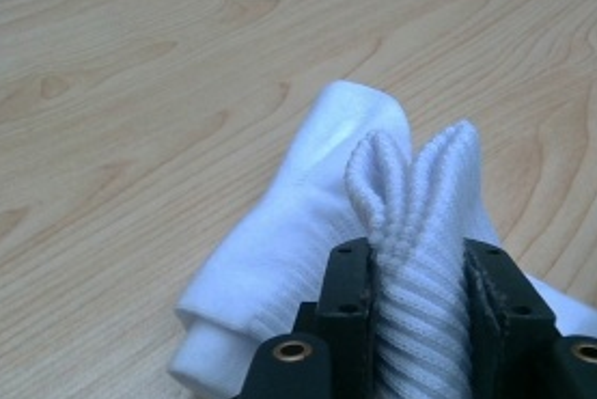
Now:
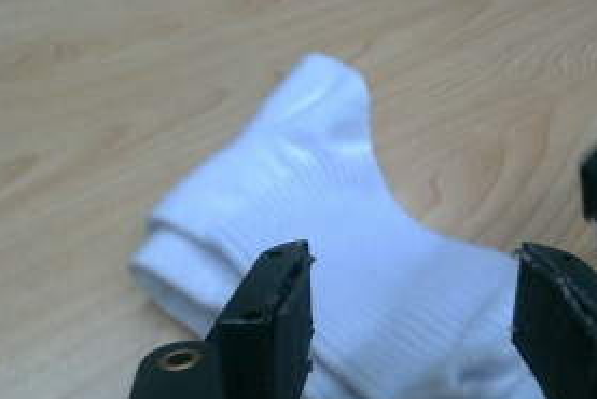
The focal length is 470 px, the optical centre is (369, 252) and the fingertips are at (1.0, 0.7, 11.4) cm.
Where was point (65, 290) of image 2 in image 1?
[67, 363]
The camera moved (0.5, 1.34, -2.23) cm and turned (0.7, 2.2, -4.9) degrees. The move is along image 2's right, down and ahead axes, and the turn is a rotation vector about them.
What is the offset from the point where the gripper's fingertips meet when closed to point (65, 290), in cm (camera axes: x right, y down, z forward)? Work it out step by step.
In image 1: (67, 363)
Lens distortion: small
With the camera's turn undone = (67, 363) rotated by (-0.7, -2.2, 4.9) degrees = (31, 344)
Disparity in y = 344 - 290 = 54 px
Pixels from centre = 344 - 252 = 92 px
Depth = (focal length * move down - pixels from centre * move ahead) / disparity = (470 * 1.34 - 92 * (-2.23)) / 54 = (629.8 - (-205.16)) / 54 = 834.96 / 54 = 15.5 cm
Right of the camera = (x - centre x) * depth / focal length = (65 - 369) * 15.5 / 470 = -10.0 cm
Down from the camera = (y - centre y) * depth / focal length = (290 - 252) * 15.5 / 470 = 1.3 cm
Offset = (right, down, depth) - fingertips = (-10.0, 1.3, 15.5) - (1.0, 0.7, 11.4) = (-11.0, 0.6, 4.1) cm
If I closed now, would that point be between the fingertips? no
